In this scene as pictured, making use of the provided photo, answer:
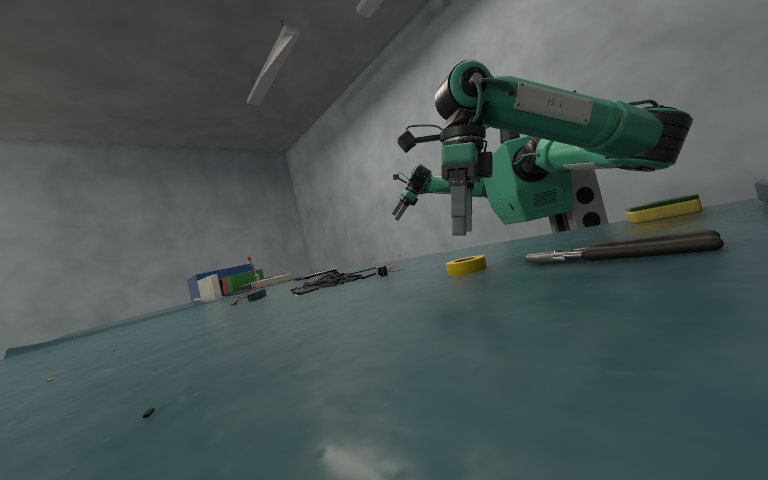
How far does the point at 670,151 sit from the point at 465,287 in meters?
0.458

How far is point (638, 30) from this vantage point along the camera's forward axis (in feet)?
6.002

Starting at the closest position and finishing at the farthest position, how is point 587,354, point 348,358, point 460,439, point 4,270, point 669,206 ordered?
point 460,439, point 587,354, point 348,358, point 669,206, point 4,270

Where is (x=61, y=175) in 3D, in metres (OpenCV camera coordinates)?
(-4.284, -0.857, 3.702)

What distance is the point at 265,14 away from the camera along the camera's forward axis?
2607 mm

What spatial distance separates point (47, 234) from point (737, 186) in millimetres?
6626

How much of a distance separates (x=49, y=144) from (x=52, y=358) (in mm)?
5028

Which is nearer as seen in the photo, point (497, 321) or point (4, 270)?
point (497, 321)

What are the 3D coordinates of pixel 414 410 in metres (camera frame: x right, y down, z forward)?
(0.013, 0.072, 0.118)

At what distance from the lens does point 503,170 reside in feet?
3.484

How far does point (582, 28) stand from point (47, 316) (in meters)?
6.263

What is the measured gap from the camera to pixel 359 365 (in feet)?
0.586

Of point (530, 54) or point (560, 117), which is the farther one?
point (530, 54)

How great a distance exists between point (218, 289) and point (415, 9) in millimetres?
3314

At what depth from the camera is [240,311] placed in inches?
26.01

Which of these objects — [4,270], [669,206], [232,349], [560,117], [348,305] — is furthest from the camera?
[4,270]

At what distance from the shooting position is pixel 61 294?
3.524 meters

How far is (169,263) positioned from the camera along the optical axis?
4276mm

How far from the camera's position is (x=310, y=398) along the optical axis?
0.493ft

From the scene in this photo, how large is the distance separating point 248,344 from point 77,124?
5096 millimetres

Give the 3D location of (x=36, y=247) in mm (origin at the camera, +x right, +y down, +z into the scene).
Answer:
(-4313, 93, 3459)

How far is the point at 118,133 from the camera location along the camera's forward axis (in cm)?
384.7

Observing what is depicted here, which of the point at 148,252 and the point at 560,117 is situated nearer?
the point at 560,117
